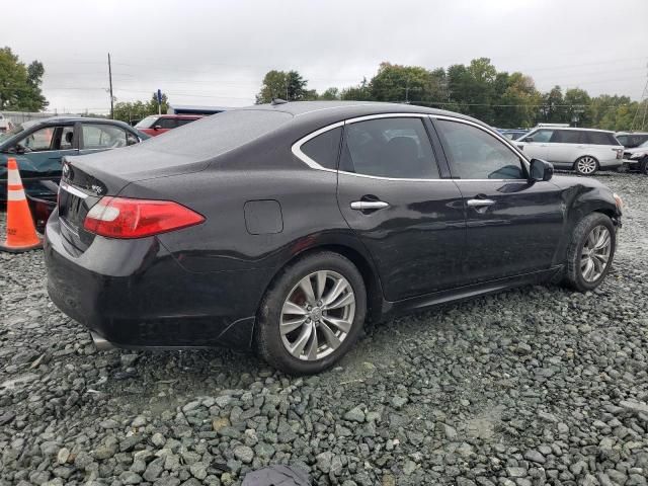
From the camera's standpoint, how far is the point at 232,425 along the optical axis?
98.1 inches

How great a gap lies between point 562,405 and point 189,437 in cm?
196

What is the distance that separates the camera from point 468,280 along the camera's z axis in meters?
3.58

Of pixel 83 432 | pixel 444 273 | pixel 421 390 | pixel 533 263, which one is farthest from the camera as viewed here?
pixel 533 263

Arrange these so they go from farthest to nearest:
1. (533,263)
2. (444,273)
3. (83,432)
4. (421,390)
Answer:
(533,263)
(444,273)
(421,390)
(83,432)

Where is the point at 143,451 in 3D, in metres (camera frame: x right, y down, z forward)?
(-0.81, 0.93, 2.29)

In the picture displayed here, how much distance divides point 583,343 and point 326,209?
6.99 feet

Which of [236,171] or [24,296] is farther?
[24,296]

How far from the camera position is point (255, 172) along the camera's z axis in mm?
2672

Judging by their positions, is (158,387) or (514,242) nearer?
(158,387)

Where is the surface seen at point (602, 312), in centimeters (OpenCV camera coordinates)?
(225, 56, 413)

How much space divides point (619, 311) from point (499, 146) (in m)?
1.69

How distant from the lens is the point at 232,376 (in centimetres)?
294

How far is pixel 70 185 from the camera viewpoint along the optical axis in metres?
2.91

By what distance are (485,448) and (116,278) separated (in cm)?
189

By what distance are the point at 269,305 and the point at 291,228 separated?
0.42 metres

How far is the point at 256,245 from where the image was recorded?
2.57m

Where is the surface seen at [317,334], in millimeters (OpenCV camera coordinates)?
(-38, 534, 2980)

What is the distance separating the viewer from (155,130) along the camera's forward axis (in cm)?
2006

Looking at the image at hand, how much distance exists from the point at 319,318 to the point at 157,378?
98cm

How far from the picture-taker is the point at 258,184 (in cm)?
263

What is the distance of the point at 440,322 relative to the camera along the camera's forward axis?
12.5ft

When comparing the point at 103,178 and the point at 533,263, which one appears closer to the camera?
the point at 103,178
